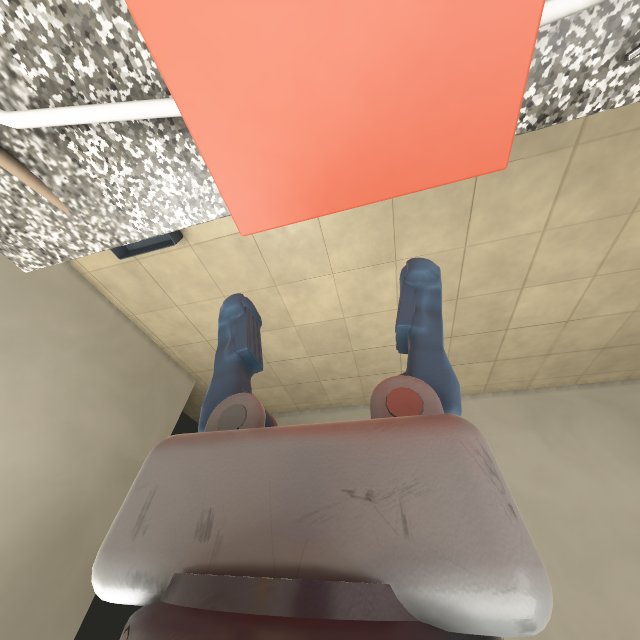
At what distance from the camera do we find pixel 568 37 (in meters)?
0.187

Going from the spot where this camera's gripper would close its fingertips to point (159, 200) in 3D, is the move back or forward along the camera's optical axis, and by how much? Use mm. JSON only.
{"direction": "forward", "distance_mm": 157}

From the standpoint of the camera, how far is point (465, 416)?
5.817 feet

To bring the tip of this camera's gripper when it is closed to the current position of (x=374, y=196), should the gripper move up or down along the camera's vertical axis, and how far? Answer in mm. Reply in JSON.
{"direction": "up", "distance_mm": 63}

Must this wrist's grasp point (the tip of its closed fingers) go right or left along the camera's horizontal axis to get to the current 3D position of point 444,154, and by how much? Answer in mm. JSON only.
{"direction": "right", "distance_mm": 66}

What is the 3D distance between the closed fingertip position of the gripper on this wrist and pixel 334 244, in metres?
1.003

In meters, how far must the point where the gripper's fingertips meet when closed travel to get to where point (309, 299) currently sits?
1.170

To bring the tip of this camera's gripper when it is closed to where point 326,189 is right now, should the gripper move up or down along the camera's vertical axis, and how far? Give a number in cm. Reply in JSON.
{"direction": "up", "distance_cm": 6.6}

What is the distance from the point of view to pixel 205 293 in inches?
50.50

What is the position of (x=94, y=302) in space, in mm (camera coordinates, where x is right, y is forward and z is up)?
(-1189, 1263, 92)

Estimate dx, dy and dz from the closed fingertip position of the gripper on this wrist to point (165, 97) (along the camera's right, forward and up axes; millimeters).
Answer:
(-143, 96, 189)

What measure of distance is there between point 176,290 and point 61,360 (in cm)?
56.7

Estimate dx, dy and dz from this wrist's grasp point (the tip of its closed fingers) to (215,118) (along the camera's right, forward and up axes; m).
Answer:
(-0.057, 0.003, 0.092)

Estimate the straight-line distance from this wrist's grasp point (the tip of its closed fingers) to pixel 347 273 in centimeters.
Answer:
107.6

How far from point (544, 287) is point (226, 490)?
1.617 m

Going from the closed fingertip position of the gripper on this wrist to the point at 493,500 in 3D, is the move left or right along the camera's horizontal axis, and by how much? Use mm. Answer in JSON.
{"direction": "right", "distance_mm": 23}

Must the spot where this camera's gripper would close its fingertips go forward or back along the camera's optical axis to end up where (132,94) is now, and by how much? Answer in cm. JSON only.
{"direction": "forward", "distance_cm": 9.5}

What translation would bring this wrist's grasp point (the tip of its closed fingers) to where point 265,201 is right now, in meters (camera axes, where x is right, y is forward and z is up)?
(-0.037, 0.030, 0.062)

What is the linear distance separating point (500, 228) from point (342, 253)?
0.660 meters

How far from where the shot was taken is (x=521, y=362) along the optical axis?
158.8cm
